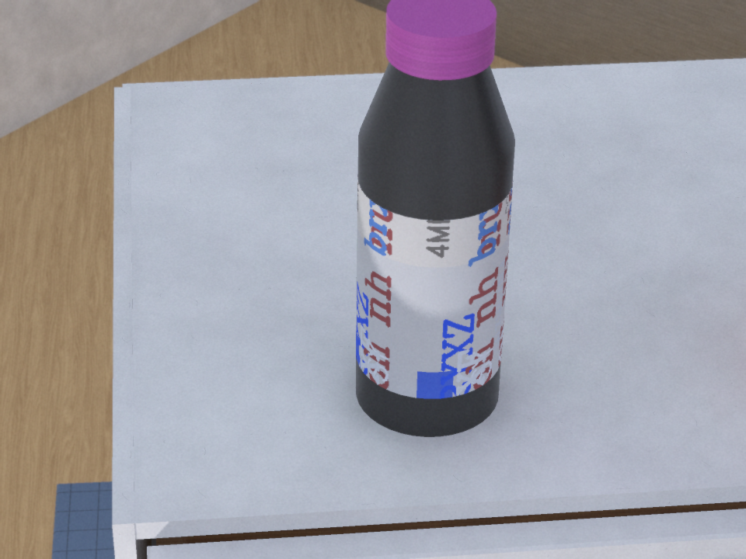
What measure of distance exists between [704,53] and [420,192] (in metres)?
3.202

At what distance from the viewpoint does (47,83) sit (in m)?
3.757

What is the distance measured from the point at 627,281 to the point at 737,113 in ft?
0.406

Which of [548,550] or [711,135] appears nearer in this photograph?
[548,550]

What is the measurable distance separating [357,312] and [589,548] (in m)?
0.098

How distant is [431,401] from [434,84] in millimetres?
104

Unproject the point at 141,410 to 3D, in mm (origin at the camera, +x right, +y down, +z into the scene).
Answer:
(-71, 40, 597)

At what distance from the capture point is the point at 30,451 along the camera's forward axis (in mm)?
2972

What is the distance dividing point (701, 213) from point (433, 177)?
7.29 inches

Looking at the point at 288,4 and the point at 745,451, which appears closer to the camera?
the point at 745,451

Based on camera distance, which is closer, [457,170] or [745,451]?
[457,170]

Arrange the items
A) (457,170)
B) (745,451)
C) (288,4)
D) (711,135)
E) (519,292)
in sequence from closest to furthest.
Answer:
(457,170) → (745,451) → (519,292) → (711,135) → (288,4)

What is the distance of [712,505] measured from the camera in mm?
744

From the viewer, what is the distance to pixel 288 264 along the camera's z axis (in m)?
0.662

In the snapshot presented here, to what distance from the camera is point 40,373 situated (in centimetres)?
312.7

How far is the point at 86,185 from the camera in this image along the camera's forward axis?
357.9cm

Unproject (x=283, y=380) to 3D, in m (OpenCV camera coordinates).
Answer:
(-0.028, 0.032, 0.610)

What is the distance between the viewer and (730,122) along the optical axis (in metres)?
0.742

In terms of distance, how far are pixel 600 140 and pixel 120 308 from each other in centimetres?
20.1

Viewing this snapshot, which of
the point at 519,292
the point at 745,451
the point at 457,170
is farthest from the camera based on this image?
the point at 519,292

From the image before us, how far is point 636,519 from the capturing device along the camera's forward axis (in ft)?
1.878

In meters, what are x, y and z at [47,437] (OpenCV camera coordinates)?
(-0.503, 0.244, 2.999)

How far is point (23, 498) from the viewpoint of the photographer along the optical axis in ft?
9.470
